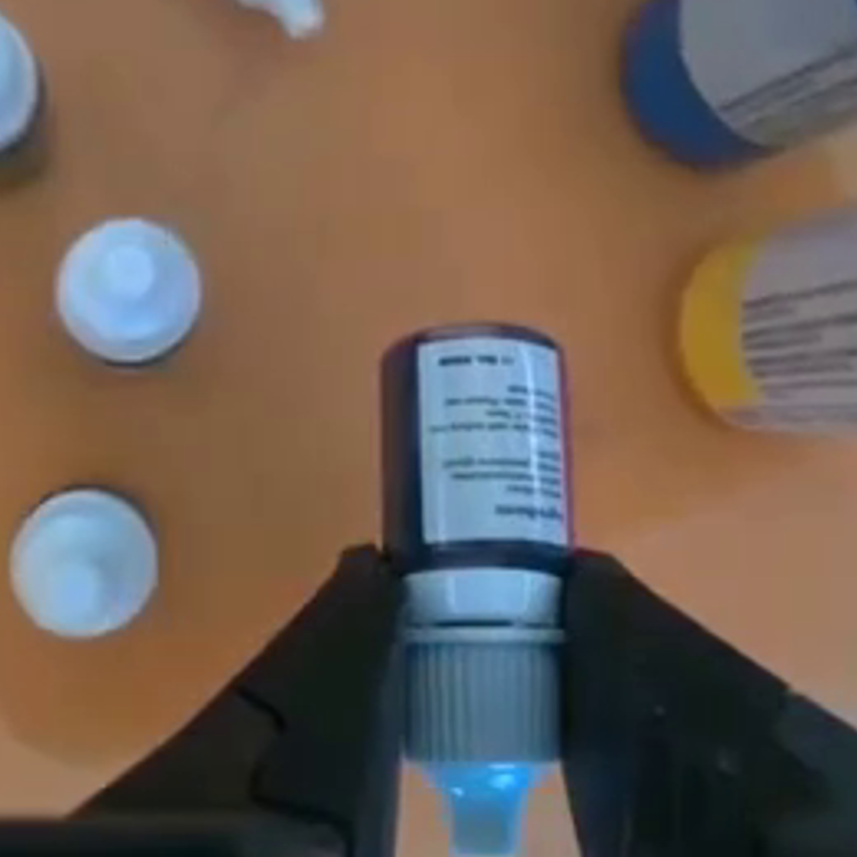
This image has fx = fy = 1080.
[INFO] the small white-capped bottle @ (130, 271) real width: 1.7 cm
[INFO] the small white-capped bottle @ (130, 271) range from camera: 12.8 cm
